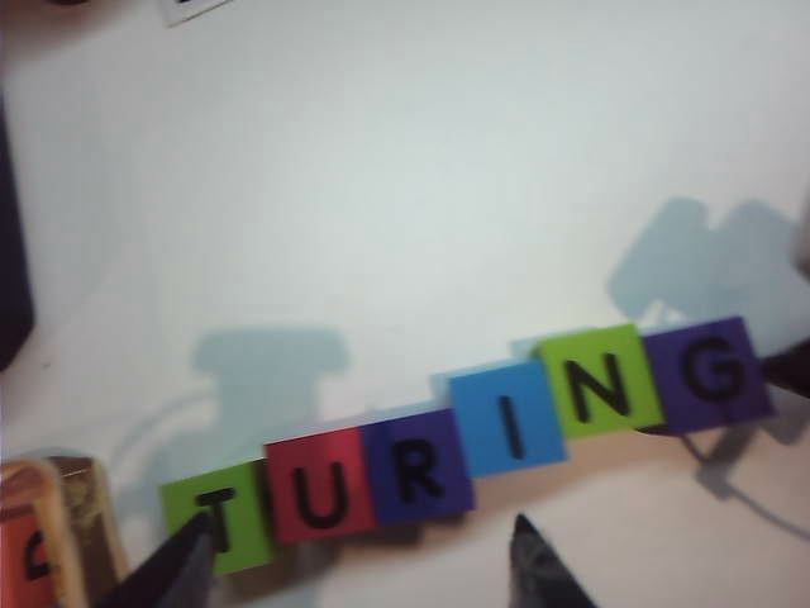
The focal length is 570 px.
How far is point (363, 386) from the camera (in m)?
0.349
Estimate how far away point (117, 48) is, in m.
0.412
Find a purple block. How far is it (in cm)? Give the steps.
Position in the image: (704, 366)
Edge pixels: (658, 388), (758, 363)
Size in pixels = sqrt((758 - 658)**2 + (388 - 363)**2) = 103 px
Real size ~ 4.8 cm
Distance = focal length * real size / size in pixels = 570 * 4.8 / 103 = 26.6 cm
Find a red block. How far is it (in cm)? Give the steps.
Position in the image: (317, 471)
Edge pixels: (310, 436), (326, 535)
Size in pixels = sqrt((326 - 310)**2 + (535 - 436)**2) = 100 px
Real size ~ 4.9 cm
Distance = focal length * real size / size in pixels = 570 * 4.9 / 100 = 27.9 cm
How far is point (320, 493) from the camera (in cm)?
29.1
